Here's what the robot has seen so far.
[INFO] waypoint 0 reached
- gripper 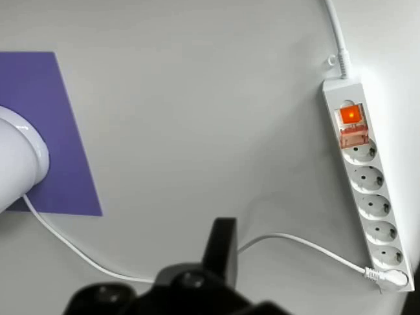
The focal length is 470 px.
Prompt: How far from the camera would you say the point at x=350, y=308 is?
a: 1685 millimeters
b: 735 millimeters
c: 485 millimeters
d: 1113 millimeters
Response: b

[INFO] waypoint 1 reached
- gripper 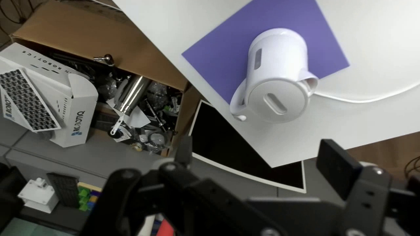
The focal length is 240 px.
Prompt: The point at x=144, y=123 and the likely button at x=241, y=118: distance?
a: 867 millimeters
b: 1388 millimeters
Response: a

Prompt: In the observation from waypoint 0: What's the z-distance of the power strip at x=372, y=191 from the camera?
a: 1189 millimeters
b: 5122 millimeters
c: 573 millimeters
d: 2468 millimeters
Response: c

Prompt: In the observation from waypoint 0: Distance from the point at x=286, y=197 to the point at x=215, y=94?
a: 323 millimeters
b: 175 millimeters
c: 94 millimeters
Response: b

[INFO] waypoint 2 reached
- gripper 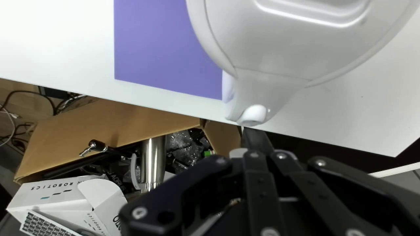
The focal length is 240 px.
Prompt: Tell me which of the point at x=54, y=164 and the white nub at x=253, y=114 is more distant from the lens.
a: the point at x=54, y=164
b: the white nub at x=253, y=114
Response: a

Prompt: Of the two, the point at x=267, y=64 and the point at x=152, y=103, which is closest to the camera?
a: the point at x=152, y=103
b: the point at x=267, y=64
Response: b

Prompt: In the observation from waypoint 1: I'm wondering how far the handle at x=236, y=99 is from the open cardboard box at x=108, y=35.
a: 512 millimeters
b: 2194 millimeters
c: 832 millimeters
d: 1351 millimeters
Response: c

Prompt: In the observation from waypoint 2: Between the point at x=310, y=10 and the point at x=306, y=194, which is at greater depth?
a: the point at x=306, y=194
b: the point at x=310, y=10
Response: b

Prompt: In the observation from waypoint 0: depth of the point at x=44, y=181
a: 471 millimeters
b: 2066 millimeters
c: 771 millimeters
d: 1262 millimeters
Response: c

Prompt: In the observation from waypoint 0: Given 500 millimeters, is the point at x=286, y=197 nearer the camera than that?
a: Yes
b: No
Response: b

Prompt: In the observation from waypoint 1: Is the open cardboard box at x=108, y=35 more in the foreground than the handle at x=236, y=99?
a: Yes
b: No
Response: b

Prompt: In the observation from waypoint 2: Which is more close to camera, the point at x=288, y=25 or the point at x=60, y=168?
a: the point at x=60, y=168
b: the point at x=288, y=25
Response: b

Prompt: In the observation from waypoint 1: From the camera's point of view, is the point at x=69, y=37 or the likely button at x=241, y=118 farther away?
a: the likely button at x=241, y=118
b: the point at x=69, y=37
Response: b

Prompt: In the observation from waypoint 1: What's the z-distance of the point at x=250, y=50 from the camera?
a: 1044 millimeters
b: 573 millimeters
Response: b

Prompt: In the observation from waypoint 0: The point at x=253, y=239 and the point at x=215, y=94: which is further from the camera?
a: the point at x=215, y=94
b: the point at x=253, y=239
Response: b

